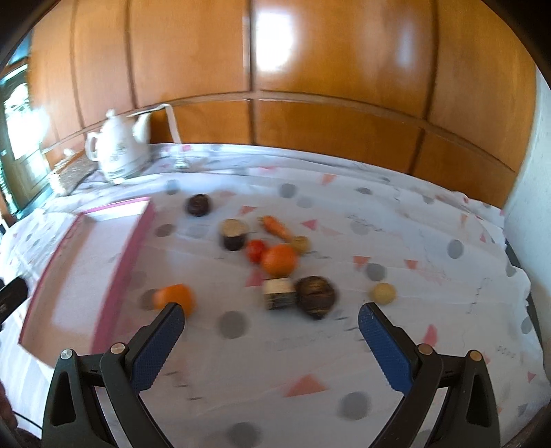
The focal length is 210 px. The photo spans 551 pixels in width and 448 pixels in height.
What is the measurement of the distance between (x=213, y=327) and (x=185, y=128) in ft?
1.69

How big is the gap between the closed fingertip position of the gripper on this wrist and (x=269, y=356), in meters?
0.09

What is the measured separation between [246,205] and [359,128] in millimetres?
300

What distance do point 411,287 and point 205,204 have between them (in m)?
0.33

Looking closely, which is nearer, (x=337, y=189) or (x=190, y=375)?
(x=190, y=375)

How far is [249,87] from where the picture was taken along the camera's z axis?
1.252ft

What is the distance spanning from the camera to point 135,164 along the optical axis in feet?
1.45

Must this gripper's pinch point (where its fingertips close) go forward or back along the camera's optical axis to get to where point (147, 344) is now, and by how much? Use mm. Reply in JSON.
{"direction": "back", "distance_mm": 63}

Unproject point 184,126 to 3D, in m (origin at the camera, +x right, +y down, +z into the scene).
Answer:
(-0.234, -0.309, 0.477)

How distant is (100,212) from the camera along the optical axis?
0.31 m

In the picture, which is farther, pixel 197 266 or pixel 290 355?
pixel 197 266

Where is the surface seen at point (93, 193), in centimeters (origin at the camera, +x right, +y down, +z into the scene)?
(-46.7, -12.3, 39.9)

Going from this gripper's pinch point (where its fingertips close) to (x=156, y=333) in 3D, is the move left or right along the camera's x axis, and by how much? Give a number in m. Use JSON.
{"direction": "left", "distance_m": 0.050}

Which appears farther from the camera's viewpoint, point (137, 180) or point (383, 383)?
point (137, 180)

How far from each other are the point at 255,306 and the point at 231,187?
235mm

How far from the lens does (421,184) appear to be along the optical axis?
402mm

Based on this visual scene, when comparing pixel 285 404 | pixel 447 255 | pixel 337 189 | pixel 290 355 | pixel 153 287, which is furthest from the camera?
pixel 337 189

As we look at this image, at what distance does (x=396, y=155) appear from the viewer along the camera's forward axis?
1.309 ft

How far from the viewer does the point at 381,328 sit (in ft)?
0.26

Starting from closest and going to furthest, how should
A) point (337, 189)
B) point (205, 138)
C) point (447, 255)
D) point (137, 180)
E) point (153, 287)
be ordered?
point (153, 287), point (447, 255), point (337, 189), point (137, 180), point (205, 138)

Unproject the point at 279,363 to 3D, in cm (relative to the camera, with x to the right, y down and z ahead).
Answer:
(0.8, 11.5, 17.5)

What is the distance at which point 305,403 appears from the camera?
0.14 m

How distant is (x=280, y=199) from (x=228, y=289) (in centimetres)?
19.1

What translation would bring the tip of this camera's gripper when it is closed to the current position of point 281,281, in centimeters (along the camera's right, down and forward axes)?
(0.9, 0.5, 8.6)

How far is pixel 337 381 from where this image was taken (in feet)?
0.52

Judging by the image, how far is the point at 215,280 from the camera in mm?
244

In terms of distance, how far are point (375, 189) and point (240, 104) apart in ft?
1.15
